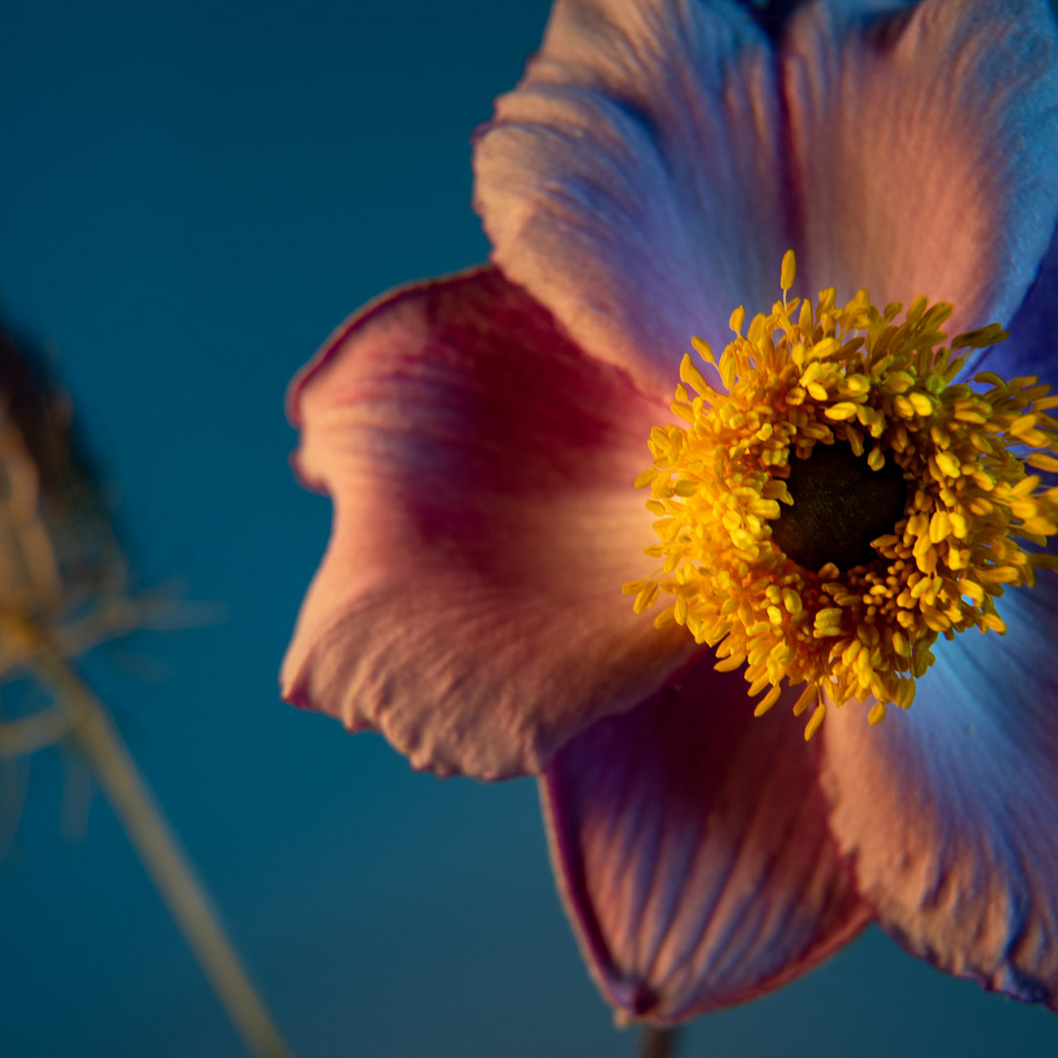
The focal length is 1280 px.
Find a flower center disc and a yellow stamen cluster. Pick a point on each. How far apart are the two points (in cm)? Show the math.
Flower center disc: at (838, 508), depth ≈ 6.8 cm
Yellow stamen cluster: at (879, 426), depth ≈ 6.5 cm
Gap in the image plane ≈ 0.4 cm
Depth gap = 6.8 - 6.5 = 0.3 cm
Straight-line distance = √(gap in the image plane² + depth gap²) = √(0.4² + 0.3²) = 0.5 cm
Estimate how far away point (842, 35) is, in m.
0.07
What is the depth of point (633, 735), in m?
0.07
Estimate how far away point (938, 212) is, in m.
0.07
